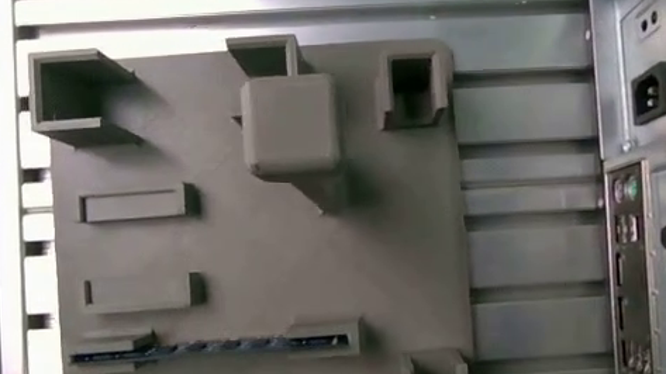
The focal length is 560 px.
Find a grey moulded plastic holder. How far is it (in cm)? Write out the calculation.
Pixel: (72, 80)
Opposite edges: (80, 51), (87, 146)
Size in pixels = √((87 - 80)² + (146 - 51)²) = 95 px
Physical size ≈ 4.7 cm
Depth = focal length · physical size / size in pixels = 560 · 4.7 / 95 = 27.7 cm
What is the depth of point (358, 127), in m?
0.30
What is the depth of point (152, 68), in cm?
29.8
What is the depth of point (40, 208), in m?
0.30
